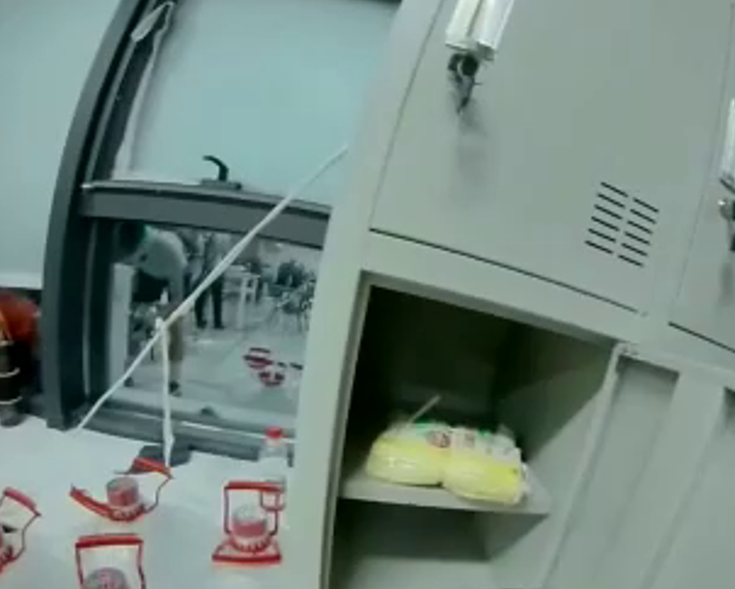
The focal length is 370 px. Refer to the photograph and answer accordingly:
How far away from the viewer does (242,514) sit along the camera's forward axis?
0.576 metres

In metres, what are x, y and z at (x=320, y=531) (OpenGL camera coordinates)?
(-0.057, -0.211, -0.301)

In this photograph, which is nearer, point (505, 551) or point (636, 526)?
point (636, 526)

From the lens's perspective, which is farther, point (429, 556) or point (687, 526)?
point (429, 556)

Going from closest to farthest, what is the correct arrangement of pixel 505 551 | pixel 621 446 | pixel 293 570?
pixel 621 446
pixel 293 570
pixel 505 551

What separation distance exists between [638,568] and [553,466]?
0.171m

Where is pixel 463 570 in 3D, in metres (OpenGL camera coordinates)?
(0.130, -0.438, -0.463)

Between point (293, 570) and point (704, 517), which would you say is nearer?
point (704, 517)

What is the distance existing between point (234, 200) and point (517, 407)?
0.877m

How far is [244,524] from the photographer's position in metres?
0.562

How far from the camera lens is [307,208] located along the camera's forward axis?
101.6cm

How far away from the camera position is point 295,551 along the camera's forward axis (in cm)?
30.5

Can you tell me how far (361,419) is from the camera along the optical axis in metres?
0.465

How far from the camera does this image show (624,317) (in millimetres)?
283

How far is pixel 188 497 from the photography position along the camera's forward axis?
717 millimetres

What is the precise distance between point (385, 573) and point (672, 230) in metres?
0.598

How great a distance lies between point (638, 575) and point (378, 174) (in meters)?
0.414

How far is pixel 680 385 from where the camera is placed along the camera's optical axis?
9.00 inches

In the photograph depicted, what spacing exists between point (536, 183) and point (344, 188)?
0.497 ft

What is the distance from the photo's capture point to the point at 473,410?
2.308 ft

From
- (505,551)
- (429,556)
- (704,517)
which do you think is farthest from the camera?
(429,556)

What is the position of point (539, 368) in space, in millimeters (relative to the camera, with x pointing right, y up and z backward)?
(246, -100, -488)

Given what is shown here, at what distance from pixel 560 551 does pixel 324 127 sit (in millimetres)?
1110
